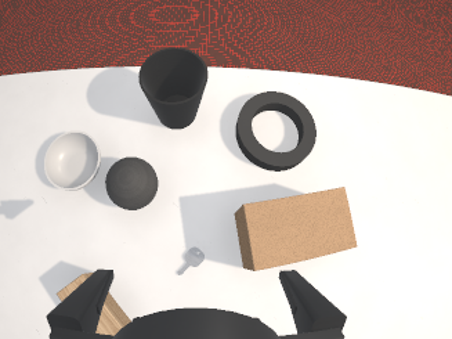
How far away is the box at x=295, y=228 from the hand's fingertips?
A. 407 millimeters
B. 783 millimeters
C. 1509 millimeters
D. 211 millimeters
D
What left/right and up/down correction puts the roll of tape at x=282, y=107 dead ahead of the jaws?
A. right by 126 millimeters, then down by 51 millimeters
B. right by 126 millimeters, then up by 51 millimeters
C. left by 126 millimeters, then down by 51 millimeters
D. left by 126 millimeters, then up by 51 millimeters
B
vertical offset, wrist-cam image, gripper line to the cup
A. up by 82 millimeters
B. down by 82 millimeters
A
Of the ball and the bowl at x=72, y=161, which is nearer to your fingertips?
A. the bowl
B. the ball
B
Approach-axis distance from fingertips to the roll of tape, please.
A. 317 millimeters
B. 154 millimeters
A
